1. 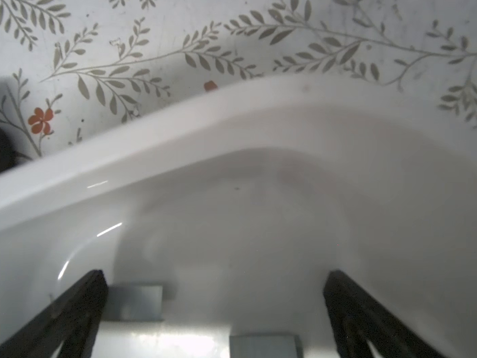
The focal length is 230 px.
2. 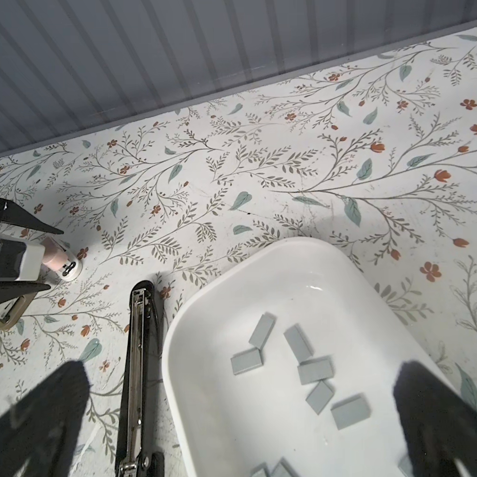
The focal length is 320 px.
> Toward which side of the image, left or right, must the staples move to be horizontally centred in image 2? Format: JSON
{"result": "left"}
